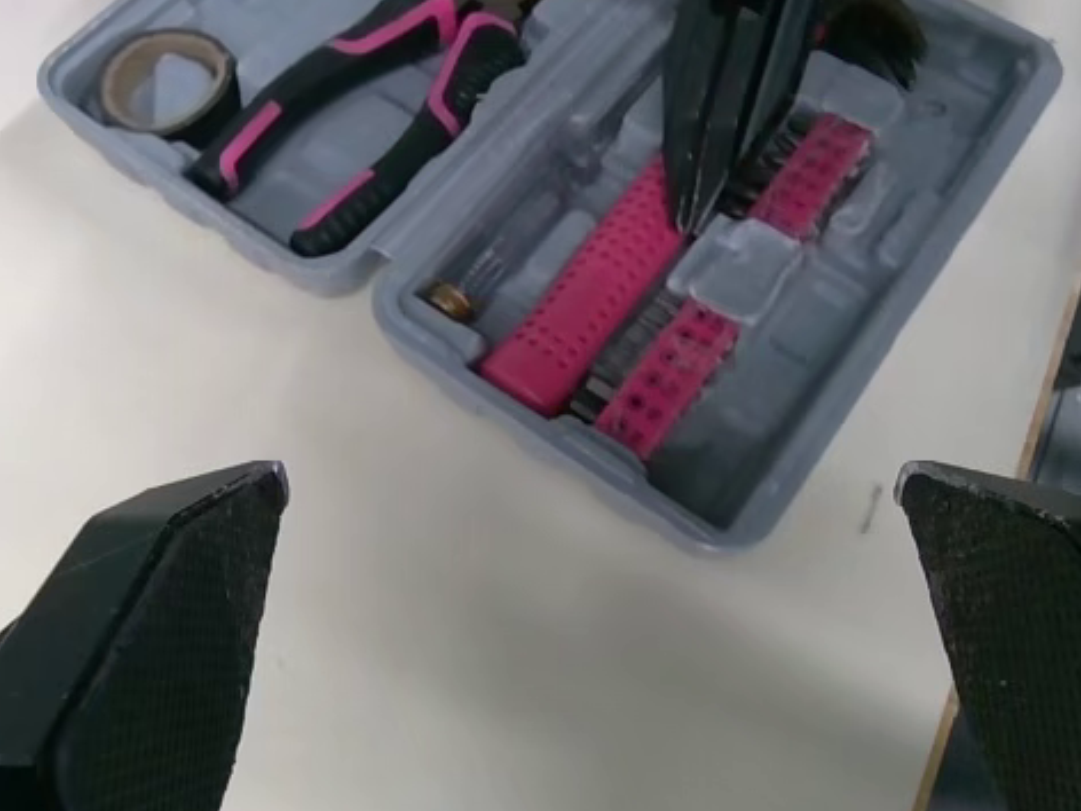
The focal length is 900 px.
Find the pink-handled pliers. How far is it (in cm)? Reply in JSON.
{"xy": [470, 12], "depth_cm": 28.5}
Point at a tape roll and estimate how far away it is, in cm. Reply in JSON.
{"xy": [129, 74], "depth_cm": 27.4}
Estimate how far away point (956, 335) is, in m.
0.257
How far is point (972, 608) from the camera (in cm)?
9.0
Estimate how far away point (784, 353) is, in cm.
24.6
